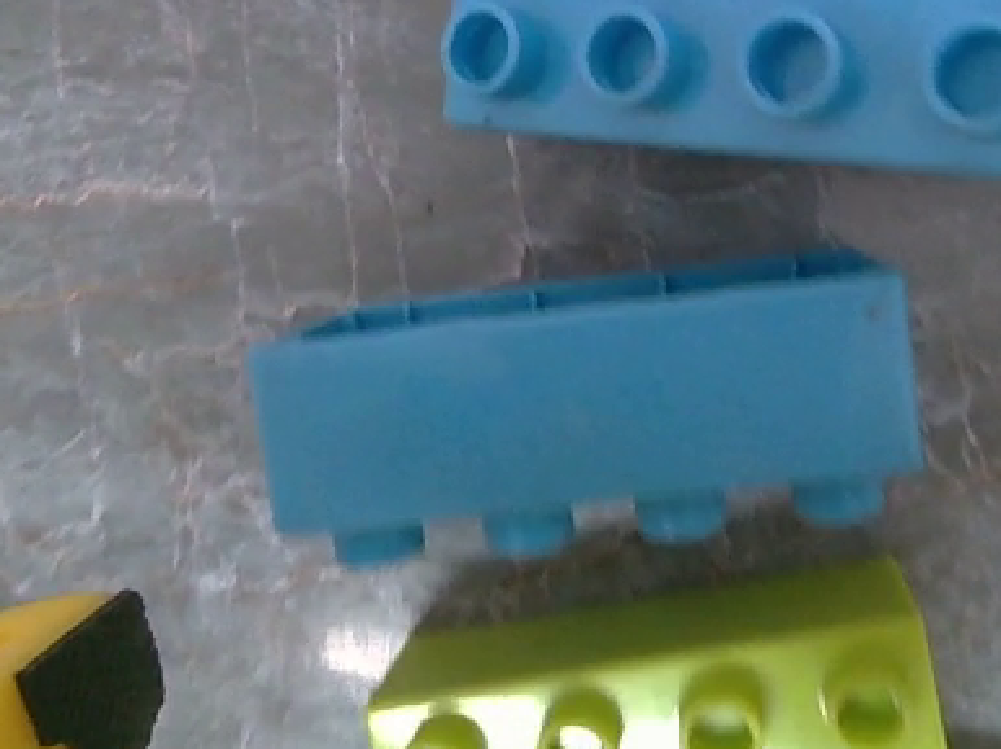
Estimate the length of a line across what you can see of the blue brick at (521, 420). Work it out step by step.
True size: about 6.3 cm
Edges: (262, 450), (914, 377)
Apparent size = sqrt((914 - 262)^2 + (450 - 377)^2) = 656 px
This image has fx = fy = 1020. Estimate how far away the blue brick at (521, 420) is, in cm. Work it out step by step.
Depth = focal length * true size / apparent size = 1020 * 6.3 / 656 = 9.8 cm
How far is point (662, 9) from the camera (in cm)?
9.6
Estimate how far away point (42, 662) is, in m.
0.08
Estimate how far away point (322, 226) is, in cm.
12.8
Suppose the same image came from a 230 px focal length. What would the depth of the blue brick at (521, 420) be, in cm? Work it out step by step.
Depth = focal length * true size / apparent size = 230 * 6.3 / 656 = 2.2 cm
